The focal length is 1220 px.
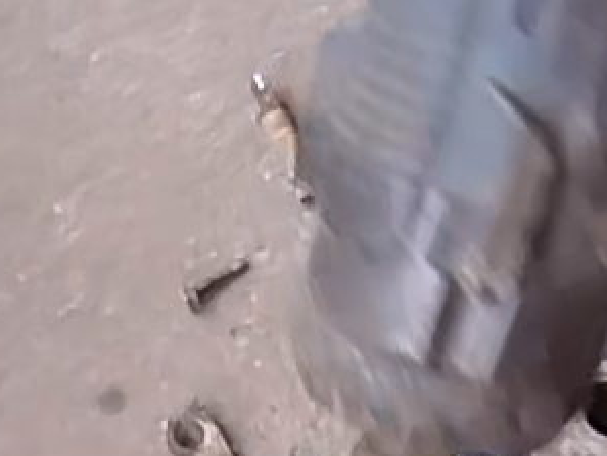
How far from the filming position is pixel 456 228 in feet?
0.65

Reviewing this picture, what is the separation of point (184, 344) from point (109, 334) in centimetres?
3.7

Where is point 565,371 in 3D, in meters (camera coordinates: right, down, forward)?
(0.045, 0.025, 0.213)

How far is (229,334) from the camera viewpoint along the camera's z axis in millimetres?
566

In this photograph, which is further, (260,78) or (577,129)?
(260,78)

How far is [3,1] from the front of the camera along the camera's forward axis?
62.9 centimetres

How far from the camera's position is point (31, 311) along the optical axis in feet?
1.88

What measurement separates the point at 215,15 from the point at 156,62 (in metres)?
0.04

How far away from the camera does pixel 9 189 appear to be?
1.955 feet

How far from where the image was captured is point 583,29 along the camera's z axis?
0.19 metres

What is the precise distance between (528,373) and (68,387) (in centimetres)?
38.3

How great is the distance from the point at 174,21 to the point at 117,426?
0.21 metres

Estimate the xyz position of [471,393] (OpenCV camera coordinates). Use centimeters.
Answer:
(2.8, 2.8, 21.0)

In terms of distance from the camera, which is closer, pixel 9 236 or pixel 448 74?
pixel 448 74

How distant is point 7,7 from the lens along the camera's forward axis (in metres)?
0.63

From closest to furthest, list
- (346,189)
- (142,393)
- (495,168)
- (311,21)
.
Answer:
(495,168) → (346,189) → (142,393) → (311,21)

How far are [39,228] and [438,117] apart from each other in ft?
1.37

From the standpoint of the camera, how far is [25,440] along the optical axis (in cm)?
55.2

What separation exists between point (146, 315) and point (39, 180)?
0.295 feet

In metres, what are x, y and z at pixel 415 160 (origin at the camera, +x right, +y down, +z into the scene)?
(0.018, -0.011, 0.203)

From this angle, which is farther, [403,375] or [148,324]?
[148,324]

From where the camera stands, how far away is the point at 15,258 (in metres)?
0.58

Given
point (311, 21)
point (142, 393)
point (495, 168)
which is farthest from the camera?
point (311, 21)
